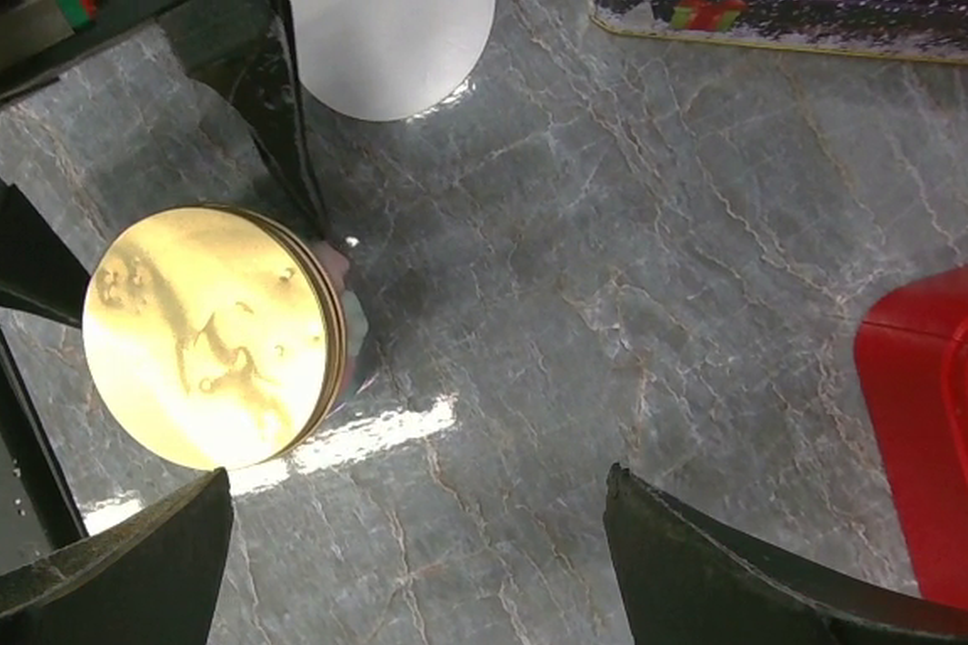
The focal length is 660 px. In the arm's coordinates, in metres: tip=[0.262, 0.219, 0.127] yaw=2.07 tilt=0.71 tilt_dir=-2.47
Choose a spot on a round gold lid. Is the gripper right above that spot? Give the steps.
Round gold lid: at (211, 330)
Spot straight below the gripper: (460, 406)
Gap right in the picture: about -0.069 m
Gap up in the picture: about 0.034 m
Picture right, in the arm's axes = (cos(yaw), sin(yaw)) = (cos(2.07), sin(2.07)) = (-0.479, 0.878)
Picture up, in the arm's axes = (-sin(yaw), cos(yaw)) = (-0.878, -0.479)
Move = gap right * picture right + gap up * picture up = -0.069 * (-0.479, 0.878) + 0.034 * (-0.878, -0.479) = (0.003, -0.077) m
Goal = tip + move = (0.262, 0.219) + (0.003, -0.077) = (0.265, 0.142) m
Distance to move = sqrt(0.003^2 + (-0.077)^2) = 0.077 m
Lined up (within 0.02 m)? 0.077 >= 0.02, so no
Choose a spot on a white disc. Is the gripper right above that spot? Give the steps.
White disc: at (379, 58)
Spot straight below the gripper: (460, 406)
Gap right in the picture: about -0.030 m
Gap up in the picture: about 0.130 m
Picture right, in the arm's axes = (cos(yaw), sin(yaw)) = (cos(2.07), sin(2.07)) = (-0.479, 0.878)
Picture up, in the arm's axes = (-sin(yaw), cos(yaw)) = (-0.878, -0.479)
Move = gap right * picture right + gap up * picture up = -0.030 * (-0.479, 0.878) + 0.130 * (-0.878, -0.479) = (-0.100, -0.089) m
Goal = tip + move = (0.262, 0.219) + (-0.100, -0.089) = (0.162, 0.130) m
Distance to move = sqrt((-0.100)^2 + (-0.089)^2) = 0.134 m
Lined up (within 0.02 m)? 0.134 >= 0.02, so no
